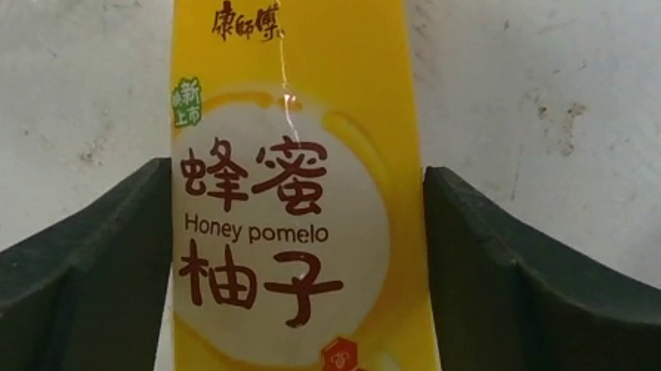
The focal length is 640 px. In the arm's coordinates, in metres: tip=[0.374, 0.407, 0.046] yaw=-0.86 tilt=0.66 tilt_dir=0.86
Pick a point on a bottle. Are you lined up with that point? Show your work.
Bottle: pixel (305, 351)
Where the gripper would land if lowered straight down: (298, 173)
Offset right in the picture: about 0.005 m
Offset up in the picture: about -0.023 m
Picture right, in the arm's axes = (cos(yaw), sin(yaw)) = (cos(-0.86), sin(-0.86)) = (0.652, -0.758)
Picture up, in the arm's axes = (-sin(yaw), cos(yaw)) = (0.758, 0.652)
Move = offset right * picture right + offset up * picture up = 0.005 * (0.652, -0.758) + (-0.023) * (0.758, 0.652) = (-0.014, -0.019) m
Goal = tip + move = (0.374, 0.407) + (-0.014, -0.019) = (0.360, 0.388) m
Length of the move = sqrt((-0.014)^2 + (-0.019)^2) = 0.024 m
Lined up (within 0.02 m)? 0.024 >= 0.02, so no
